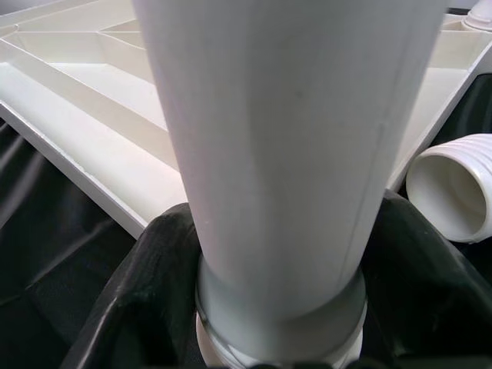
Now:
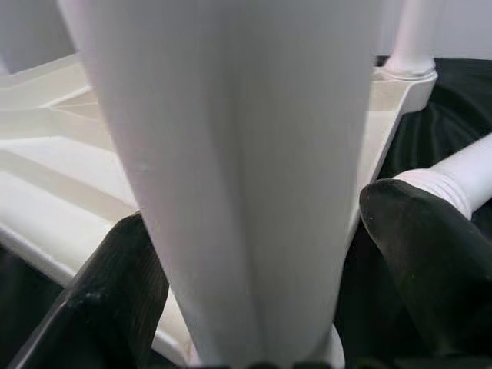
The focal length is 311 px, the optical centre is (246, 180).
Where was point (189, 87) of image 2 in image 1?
out of view
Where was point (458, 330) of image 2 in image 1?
on the gripper
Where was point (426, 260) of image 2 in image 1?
on the gripper
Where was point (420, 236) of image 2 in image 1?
on the gripper
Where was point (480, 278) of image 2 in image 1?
on the gripper
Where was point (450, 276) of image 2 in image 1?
on the gripper
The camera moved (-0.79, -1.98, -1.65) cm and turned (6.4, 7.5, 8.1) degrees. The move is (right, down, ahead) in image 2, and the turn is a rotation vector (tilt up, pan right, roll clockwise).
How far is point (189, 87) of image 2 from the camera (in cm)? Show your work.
In image 1: out of view, so can't triangulate
Depth by eye: about 4.2 cm
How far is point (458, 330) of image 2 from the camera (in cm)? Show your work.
In image 1: it moves with the camera, so can't triangulate
Depth by eye: about 6.1 cm
